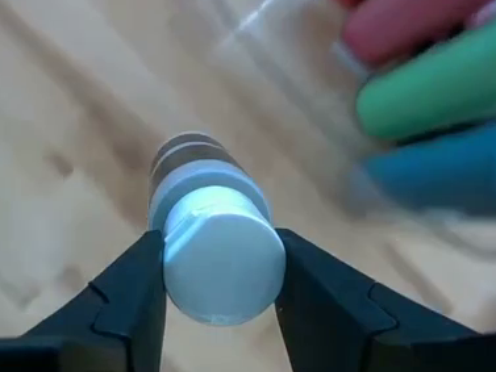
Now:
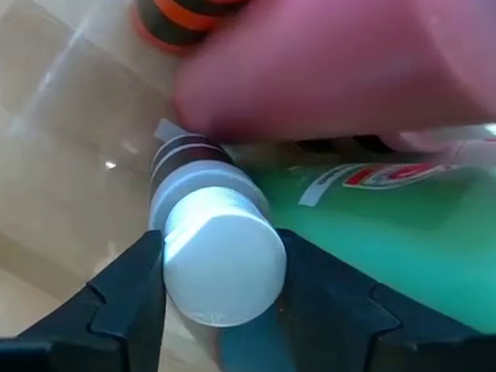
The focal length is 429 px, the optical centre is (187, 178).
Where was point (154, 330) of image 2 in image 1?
on the gripper
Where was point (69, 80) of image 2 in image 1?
[291, 9]
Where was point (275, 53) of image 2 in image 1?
out of view
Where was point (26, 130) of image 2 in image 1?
[264, 28]
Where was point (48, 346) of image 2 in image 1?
on the gripper
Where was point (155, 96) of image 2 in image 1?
[334, 29]
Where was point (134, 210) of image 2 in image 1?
[310, 87]
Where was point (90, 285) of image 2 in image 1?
on the gripper
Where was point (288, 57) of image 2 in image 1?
out of view
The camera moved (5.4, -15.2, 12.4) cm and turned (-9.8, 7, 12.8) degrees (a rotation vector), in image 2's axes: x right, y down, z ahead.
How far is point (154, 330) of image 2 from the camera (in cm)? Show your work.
In image 1: it moves with the camera, so can't triangulate
Depth by eye: about 8.3 cm
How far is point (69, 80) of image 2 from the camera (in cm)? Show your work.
In image 1: (291, 9)
Lens distortion: small
With the camera's turn undone = (291, 9) rotated by (9.8, -7, -12.8) degrees = (193, -93)
Disparity in y = -93 - 80 = -173 px
Pixels from centre = -93 - 178 = -271 px
Depth = (focal length * move down - pixels from centre * move ahead) / disparity = (429 * (-15.2) - (-271) * 12.4) / (-173) = (-6520.8 - (-3360.4)) / (-173) = -3160.4 / (-173) = 18.3 cm
